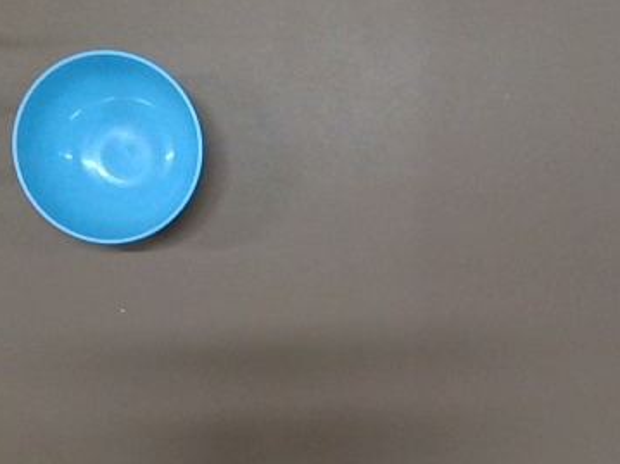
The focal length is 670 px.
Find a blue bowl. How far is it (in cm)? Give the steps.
Pixel: (107, 130)
Opposite edges: (38, 78), (175, 215)
Apparent span = √((175 − 38)² + (215 − 78)²) = 194 px
Physical span ≈ 13.3 cm
Depth = focal length × physical span / apparent span = 670 × 13.3 / 194 = 45.9 cm
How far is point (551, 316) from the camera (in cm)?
53.6
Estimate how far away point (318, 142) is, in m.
0.520
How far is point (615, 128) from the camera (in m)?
0.518
